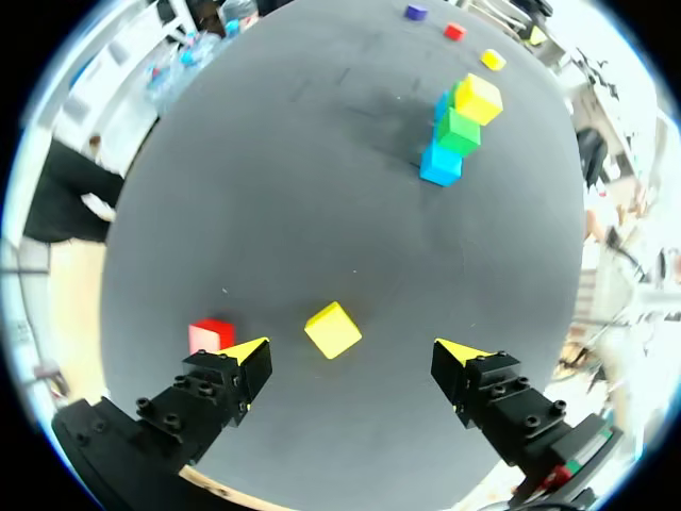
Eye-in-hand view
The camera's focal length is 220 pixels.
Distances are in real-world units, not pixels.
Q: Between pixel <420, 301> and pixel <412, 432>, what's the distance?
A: Roughly 15.6cm
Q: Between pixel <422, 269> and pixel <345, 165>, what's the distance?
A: Roughly 11.9cm
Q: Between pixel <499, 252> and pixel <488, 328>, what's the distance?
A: Roughly 8.3cm
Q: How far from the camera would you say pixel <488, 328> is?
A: Roughly 20.2cm
